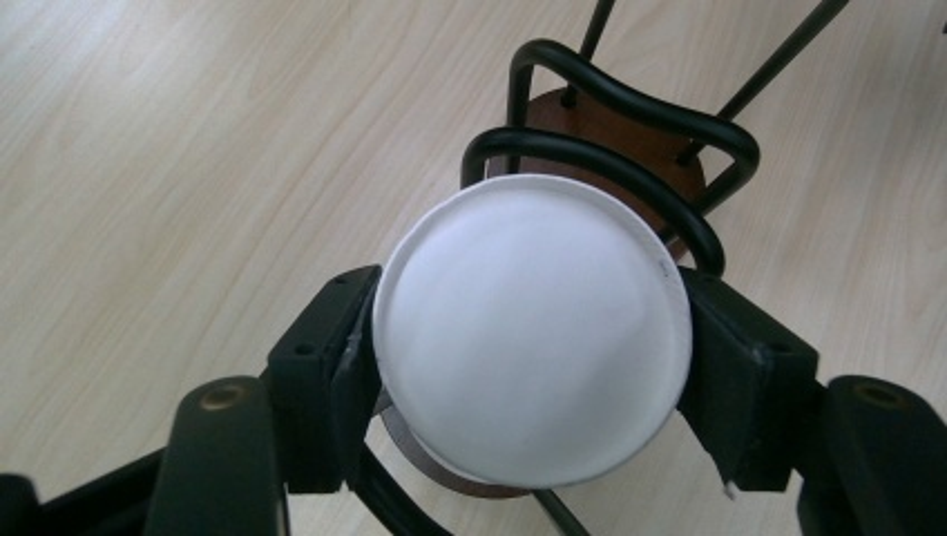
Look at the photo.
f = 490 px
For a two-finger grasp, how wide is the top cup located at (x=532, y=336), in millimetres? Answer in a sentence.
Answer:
Width-wise, the top cup located at (x=532, y=336) comes in at 52 millimetres.
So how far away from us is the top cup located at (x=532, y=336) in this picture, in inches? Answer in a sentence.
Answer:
Measured from the camera, the top cup located at (x=532, y=336) is 3.1 inches away.
